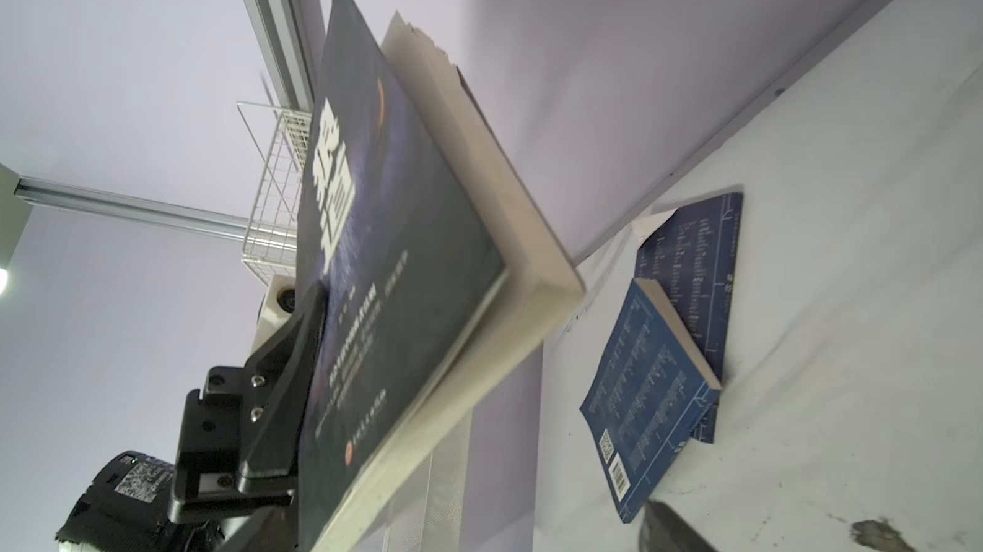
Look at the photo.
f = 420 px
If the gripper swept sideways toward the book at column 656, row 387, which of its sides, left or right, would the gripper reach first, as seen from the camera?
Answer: left
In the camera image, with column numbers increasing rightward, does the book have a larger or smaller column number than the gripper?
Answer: larger
